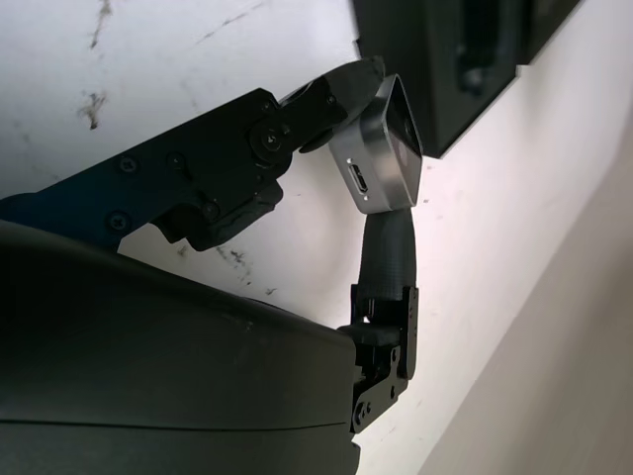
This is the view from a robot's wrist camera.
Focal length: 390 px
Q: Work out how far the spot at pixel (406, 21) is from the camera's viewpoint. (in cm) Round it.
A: approx. 15 cm
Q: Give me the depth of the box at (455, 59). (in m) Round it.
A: approx. 0.17 m
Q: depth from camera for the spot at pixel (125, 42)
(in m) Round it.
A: approx. 0.11 m
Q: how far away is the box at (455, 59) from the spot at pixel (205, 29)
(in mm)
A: approx. 109 mm
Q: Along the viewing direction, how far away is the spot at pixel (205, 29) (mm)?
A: approx. 127 mm
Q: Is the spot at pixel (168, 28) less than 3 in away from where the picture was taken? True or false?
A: false
